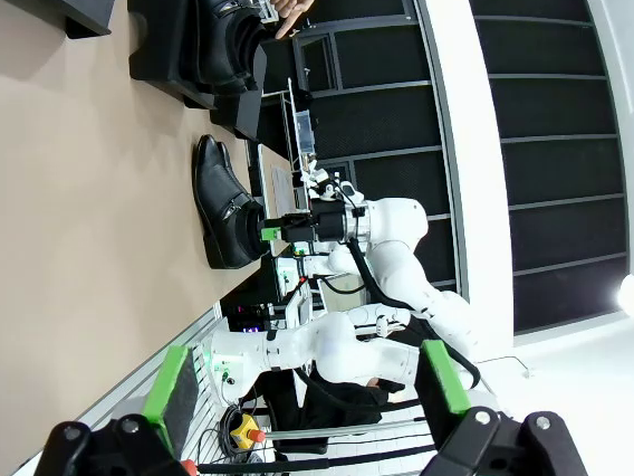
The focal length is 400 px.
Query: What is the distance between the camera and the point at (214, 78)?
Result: 565 mm
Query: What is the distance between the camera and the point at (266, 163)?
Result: 2165 mm
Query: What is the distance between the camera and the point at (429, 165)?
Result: 4775 mm
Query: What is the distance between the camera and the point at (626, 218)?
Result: 4171 mm
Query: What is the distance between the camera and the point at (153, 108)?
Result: 591 mm
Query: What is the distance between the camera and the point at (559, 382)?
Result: 3342 mm
